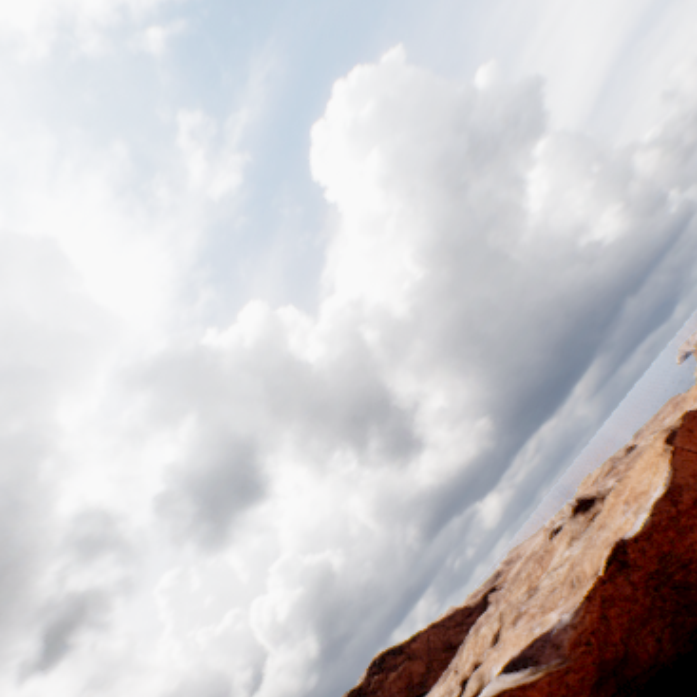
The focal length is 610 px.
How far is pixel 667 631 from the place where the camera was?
102 ft

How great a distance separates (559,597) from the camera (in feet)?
122

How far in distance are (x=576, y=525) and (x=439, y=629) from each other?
29.3 metres

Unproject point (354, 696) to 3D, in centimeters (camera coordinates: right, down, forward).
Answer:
(75, 4305, 6852)

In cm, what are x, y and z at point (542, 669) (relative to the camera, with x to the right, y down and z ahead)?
(948, 1590, 2818)

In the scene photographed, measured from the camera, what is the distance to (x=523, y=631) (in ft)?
104

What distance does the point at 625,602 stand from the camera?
30.6 meters

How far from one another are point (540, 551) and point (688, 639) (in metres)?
29.9

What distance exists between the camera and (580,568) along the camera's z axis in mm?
37724

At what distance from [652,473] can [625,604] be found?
893 centimetres

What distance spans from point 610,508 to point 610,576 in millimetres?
9530

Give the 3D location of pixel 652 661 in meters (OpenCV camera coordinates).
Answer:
(15.47, 16.21, 29.83)

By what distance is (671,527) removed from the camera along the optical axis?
105 ft

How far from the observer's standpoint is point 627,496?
37.8m

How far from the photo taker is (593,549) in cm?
3816

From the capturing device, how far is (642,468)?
38847mm
